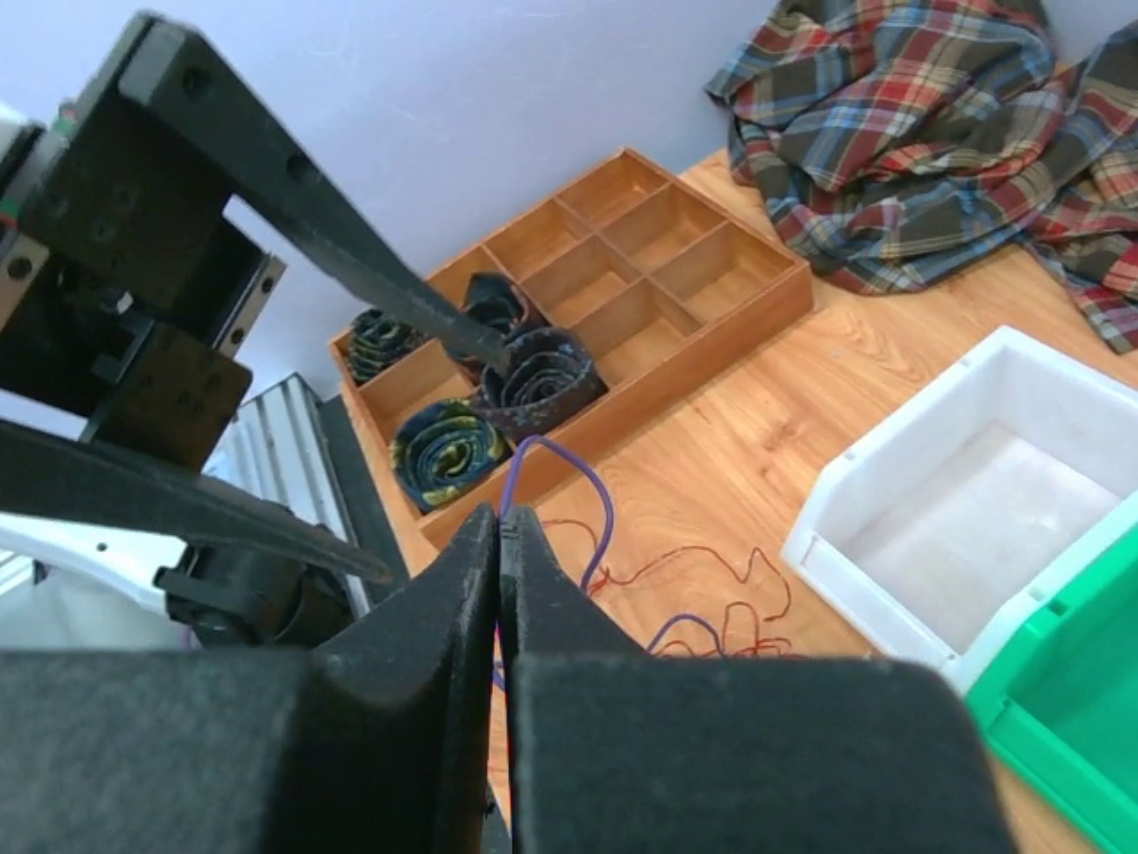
For the white bin, the width is 5 in.
Along its longest axis, the white bin measures 7 in.
The depth of the white bin is 18 in.
